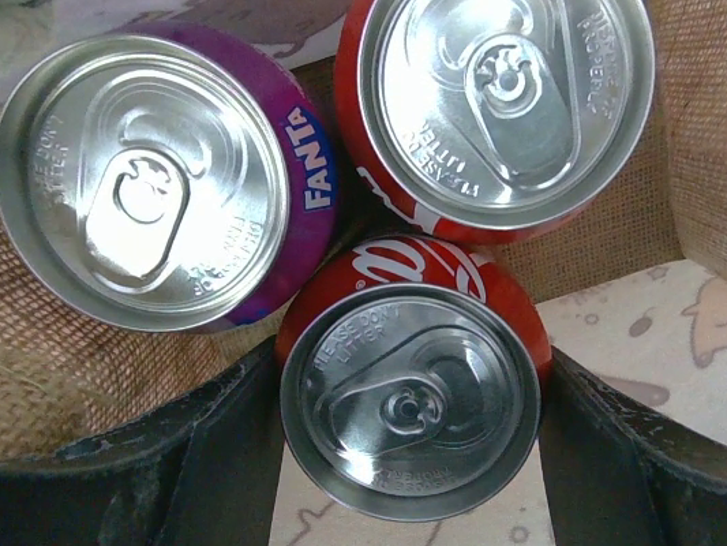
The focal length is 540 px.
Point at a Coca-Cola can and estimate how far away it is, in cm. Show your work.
Location: (494, 75)
Endpoints: (336, 98), (651, 98)
Apparent size = 651 - 336 = 315 px
Real size ≈ 5.9 cm
Distance from the camera = focal length · real size / apparent size = 540 · 5.9 / 315 = 10.1 cm
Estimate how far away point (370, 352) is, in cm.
10.8
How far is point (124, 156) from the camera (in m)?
0.096
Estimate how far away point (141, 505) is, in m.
0.066
